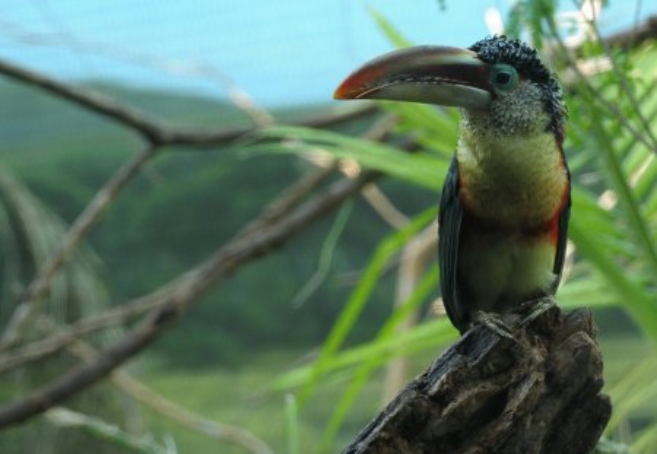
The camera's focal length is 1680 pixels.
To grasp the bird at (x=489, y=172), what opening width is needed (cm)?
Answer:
~8.1 cm
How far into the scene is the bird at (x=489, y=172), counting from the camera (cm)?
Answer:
~109.7 cm
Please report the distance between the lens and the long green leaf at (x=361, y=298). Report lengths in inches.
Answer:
~55.5 in
